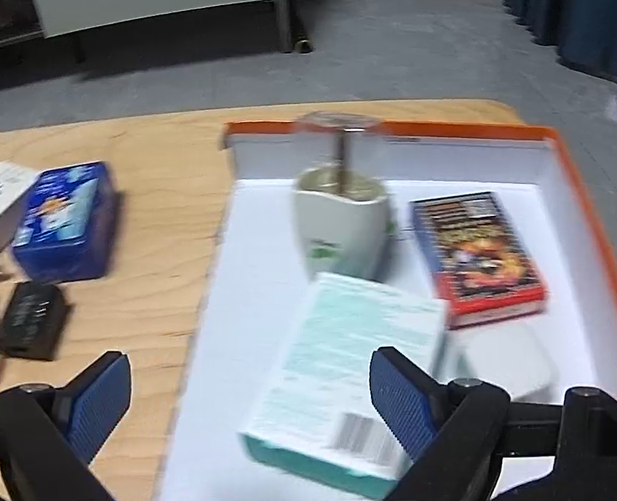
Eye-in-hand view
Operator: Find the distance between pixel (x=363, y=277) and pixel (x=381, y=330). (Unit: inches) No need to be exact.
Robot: Around 2 in.
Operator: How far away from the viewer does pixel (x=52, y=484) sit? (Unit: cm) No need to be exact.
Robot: Around 6 cm.
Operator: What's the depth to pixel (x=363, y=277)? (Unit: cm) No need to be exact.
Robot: Approximately 30 cm.
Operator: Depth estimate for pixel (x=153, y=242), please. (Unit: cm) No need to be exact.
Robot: Estimated at 35 cm.
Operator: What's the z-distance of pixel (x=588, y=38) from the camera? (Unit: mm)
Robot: Close to 1170 mm.
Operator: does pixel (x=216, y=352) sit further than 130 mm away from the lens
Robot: yes
